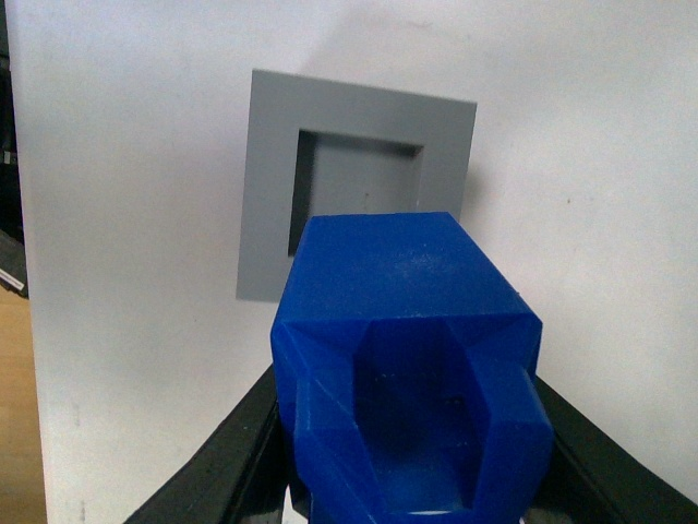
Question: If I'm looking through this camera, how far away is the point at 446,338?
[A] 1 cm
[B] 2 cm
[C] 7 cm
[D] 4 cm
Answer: C

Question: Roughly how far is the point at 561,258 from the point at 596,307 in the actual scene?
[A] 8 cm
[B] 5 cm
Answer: B

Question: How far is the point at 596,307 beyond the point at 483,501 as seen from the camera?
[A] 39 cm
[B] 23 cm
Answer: B

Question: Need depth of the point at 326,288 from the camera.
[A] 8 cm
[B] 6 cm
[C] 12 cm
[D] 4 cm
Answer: A

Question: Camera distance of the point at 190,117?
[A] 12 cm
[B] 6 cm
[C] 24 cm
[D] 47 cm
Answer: C

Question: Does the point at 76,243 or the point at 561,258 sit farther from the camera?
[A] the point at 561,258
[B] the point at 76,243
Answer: A

